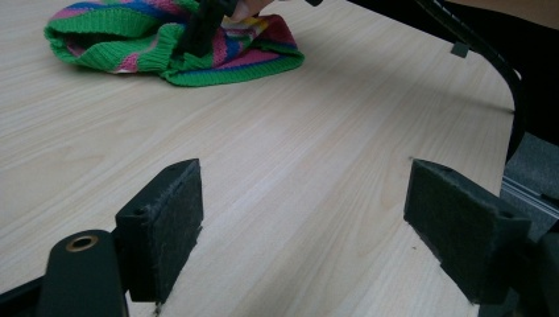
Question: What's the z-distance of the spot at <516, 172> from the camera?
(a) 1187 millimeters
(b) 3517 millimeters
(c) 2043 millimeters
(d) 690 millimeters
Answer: (a) 1187 millimeters

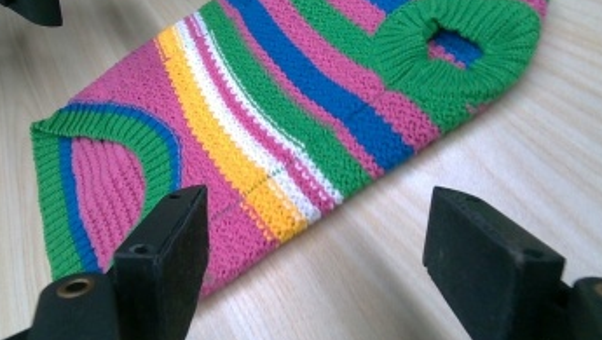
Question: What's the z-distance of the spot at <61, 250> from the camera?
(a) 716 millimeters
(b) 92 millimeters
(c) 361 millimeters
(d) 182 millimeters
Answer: (d) 182 millimeters

